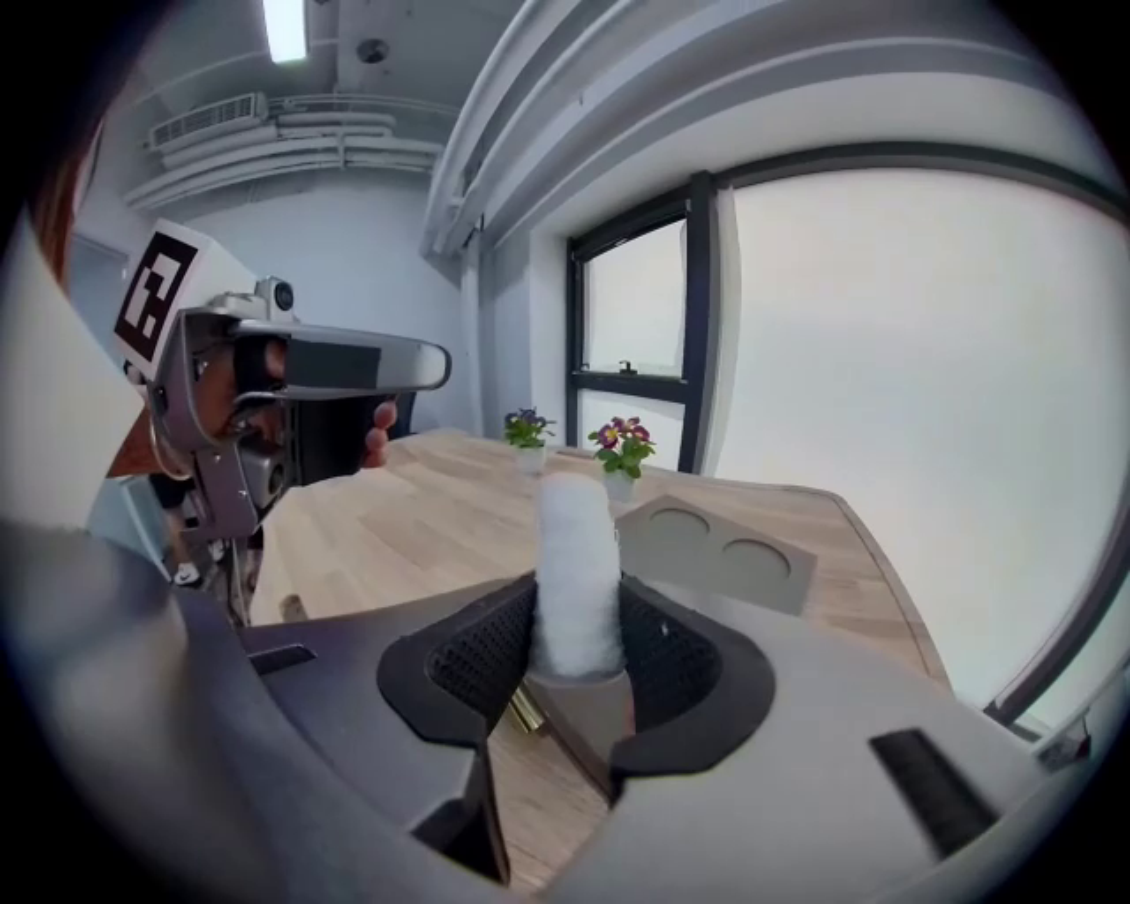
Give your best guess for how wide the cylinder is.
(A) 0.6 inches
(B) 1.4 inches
B
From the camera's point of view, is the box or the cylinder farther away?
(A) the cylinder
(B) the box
B
